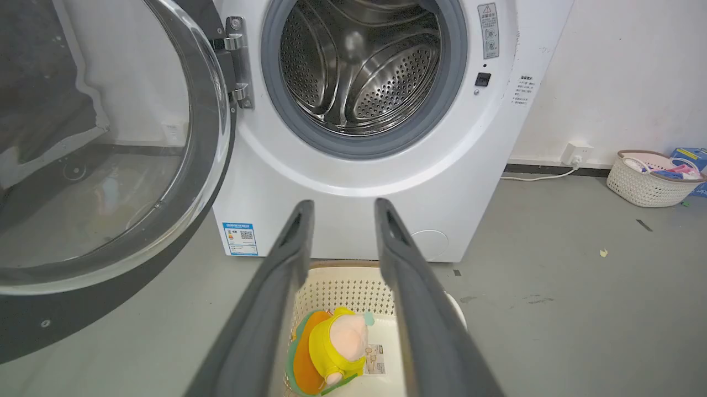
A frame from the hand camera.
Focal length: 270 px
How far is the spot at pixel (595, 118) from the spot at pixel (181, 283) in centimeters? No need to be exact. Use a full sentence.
distance from the spot at pixel (595, 118) to the spot at pixel (181, 283) is roughly 154 cm
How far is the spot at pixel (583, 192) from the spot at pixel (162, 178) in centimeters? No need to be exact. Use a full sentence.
distance from the spot at pixel (583, 192) to the spot at pixel (162, 178) is roughly 142 cm
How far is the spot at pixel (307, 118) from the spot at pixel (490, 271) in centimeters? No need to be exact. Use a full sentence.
distance from the spot at pixel (307, 118) to the spot at pixel (490, 271) is roughly 63 cm
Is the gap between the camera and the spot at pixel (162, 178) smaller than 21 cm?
No
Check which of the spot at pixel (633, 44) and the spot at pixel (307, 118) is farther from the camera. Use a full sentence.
Between the spot at pixel (633, 44) and the spot at pixel (307, 118), the one lying at greater depth is the spot at pixel (633, 44).
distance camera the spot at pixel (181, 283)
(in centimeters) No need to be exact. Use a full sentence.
Measured from the camera, the spot at pixel (181, 283) is 64 cm away.
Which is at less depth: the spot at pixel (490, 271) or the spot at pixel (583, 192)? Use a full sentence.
Between the spot at pixel (490, 271) and the spot at pixel (583, 192), the lens is nearest to the spot at pixel (490, 271).
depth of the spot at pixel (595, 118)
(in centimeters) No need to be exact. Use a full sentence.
The camera's distance to the spot at pixel (595, 118) comes out to 103 cm.
